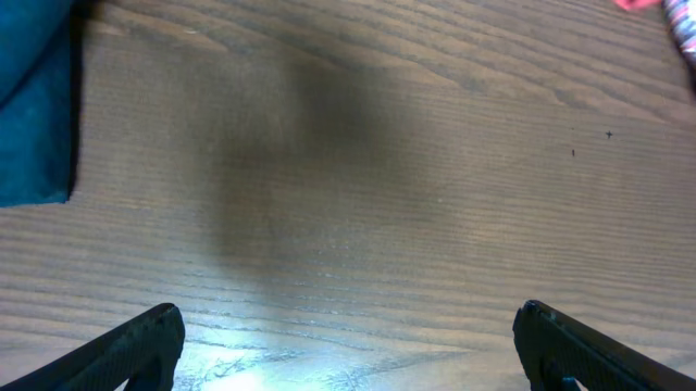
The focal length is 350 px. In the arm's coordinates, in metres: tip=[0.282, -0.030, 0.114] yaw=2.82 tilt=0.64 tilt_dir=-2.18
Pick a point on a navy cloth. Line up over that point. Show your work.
Navy cloth: pixel (33, 109)
Spot straight below the gripper: (305, 282)
Error right in the picture ~ -0.138 m
Error up in the picture ~ 0.085 m
Picture right, in the arm's axes = (cos(yaw), sin(yaw)) = (cos(2.82), sin(2.82)) = (-0.949, 0.316)
Picture up, in the arm's axes = (-sin(yaw), cos(yaw)) = (-0.316, -0.949)
Move = error right * picture right + error up * picture up = -0.138 * (-0.949, 0.316) + 0.085 * (-0.316, -0.949) = (0.104, -0.124) m
New position = tip + move = (0.282, -0.030) + (0.104, -0.124) = (0.386, -0.154) m
Distance to move = sqrt(0.104**2 + (-0.124)**2) = 0.162 m
Already lined up (within 0.02 m)? 0.162 >= 0.02, so no
